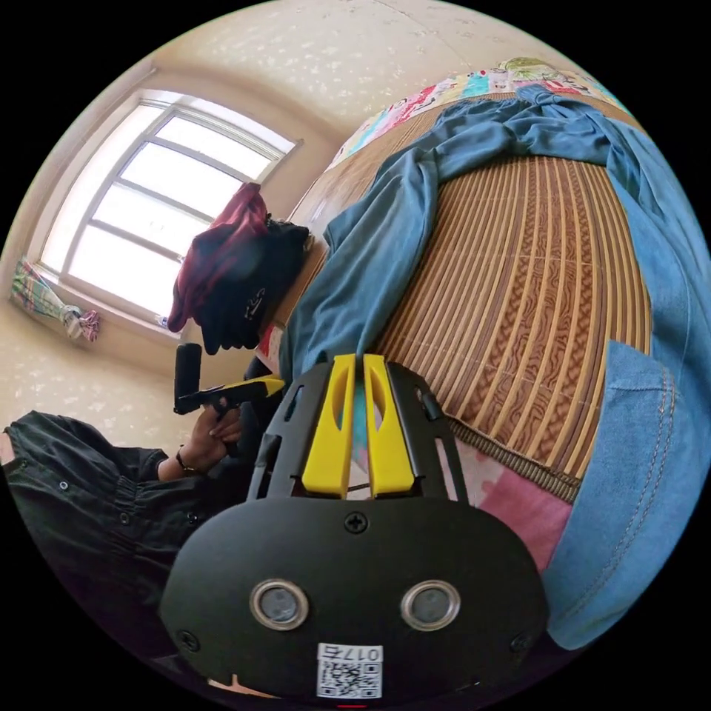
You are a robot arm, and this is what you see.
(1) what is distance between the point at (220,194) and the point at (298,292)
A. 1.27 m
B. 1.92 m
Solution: B.
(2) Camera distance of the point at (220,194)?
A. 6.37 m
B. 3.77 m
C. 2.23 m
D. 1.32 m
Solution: D.
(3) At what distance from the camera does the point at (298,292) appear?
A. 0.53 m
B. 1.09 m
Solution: A.
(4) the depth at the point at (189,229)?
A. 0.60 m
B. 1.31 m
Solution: B.
